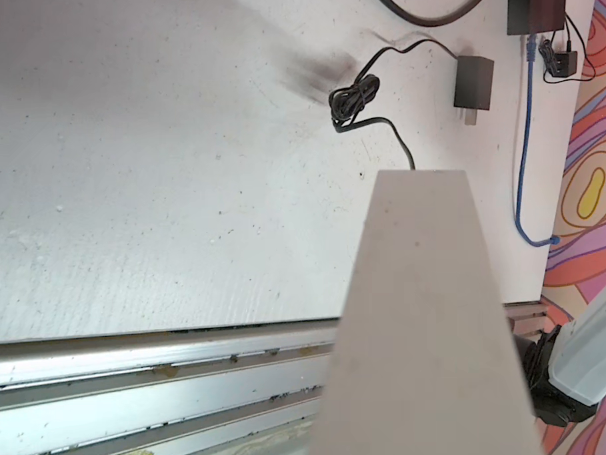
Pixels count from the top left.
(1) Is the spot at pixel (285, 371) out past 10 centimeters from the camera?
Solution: Yep
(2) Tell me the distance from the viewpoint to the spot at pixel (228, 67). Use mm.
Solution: It's about 250 millimeters away.
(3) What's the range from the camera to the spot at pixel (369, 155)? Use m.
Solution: Around 0.344 meters.
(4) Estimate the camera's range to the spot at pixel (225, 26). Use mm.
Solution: Around 243 millimeters.
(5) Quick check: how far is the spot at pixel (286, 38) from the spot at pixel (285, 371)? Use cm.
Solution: It comes to 20.5 centimeters.
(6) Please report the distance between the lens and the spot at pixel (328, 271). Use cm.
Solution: The camera is 34.2 centimeters from the spot at pixel (328, 271).
